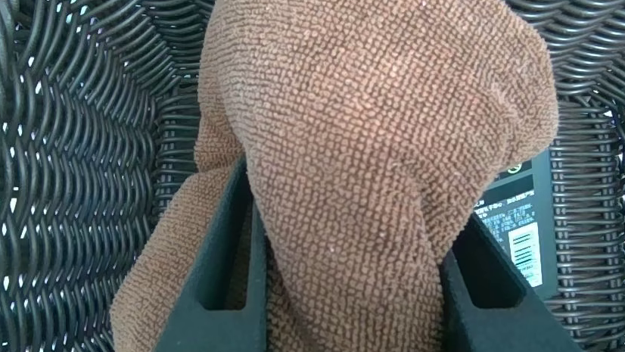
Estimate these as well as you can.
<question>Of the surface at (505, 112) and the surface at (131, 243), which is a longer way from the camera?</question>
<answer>the surface at (131, 243)</answer>
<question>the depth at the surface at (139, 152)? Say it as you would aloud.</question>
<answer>two hundred eighteen millimetres</answer>
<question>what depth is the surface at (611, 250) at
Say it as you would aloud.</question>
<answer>two hundred forty-two millimetres</answer>
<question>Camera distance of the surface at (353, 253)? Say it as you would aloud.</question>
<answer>one hundred four millimetres</answer>
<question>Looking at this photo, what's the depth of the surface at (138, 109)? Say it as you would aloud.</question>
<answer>two hundred eighteen millimetres</answer>
